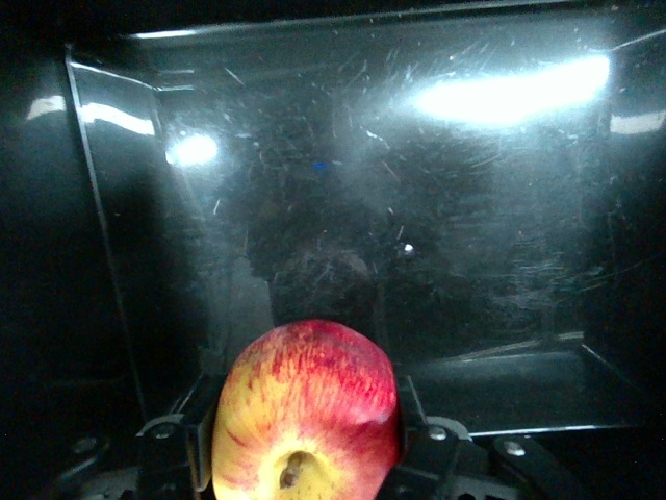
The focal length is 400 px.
For the apple @ (307,411) and the spot at (71,129), which is farther from the camera? Reply in plain English. -> Of the apple @ (307,411) and the spot at (71,129), the more distant from the viewpoint is the spot at (71,129).
Say the depth of the spot at (1,178). Give it in m. Reply in plain English. -> The image puts the spot at (1,178) at a depth of 0.144 m.
Using depth, how far is the spot at (569,291) from the apple @ (307,411)? Give it in m. Reply in plain English. -> The spot at (569,291) and the apple @ (307,411) are 0.154 m apart.
In this image, is the spot at (569,291) over 0.5 m away from the camera? -> no
Find the distance between the spot at (545,280) and the spot at (435,246). Give it in m. Reply in plain English. -> The estimated distance from the spot at (435,246) to the spot at (545,280) is 0.060 m.
How far is the spot at (610,216) from the spot at (71,129)? Give it in m. Reply in plain English. -> The distance from the spot at (610,216) to the spot at (71,129) is 0.255 m.
camera to the spot at (315,215) distance pls
Give it in m. Reply in plain English. -> Seen from the camera, the spot at (315,215) lies at a depth of 0.196 m.
